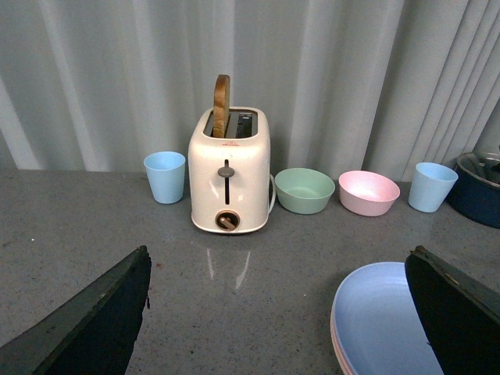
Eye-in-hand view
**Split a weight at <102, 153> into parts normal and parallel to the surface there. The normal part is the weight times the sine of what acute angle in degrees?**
5 deg.

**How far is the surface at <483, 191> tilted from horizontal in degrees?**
86 deg.

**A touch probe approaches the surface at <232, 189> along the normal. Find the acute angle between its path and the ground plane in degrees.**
1 deg.

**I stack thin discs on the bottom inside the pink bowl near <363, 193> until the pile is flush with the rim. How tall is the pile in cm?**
4 centimetres.

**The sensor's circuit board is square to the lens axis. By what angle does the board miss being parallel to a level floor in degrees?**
60 deg.

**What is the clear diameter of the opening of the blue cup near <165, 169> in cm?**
8 centimetres.

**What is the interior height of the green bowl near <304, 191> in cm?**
4 centimetres.

